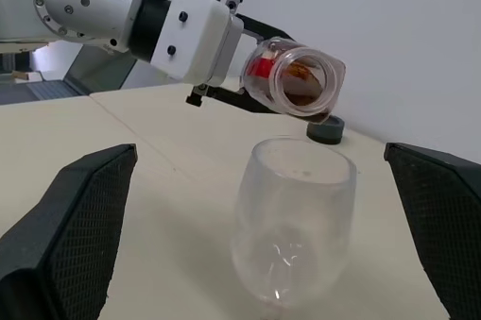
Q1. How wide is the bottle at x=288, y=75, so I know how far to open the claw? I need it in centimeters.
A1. 4 cm

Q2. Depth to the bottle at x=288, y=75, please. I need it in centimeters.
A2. 22 cm

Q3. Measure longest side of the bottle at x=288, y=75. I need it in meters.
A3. 0.06 m

